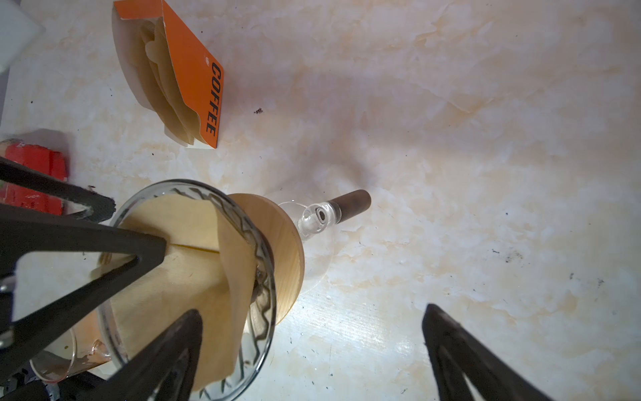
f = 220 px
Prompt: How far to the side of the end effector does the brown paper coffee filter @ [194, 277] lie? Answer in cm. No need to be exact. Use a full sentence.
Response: Laterally, the brown paper coffee filter @ [194, 277] lies away from the gripper tips by 7 centimeters to the left.

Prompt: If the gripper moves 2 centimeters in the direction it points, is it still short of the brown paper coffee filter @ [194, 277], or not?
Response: Yes.

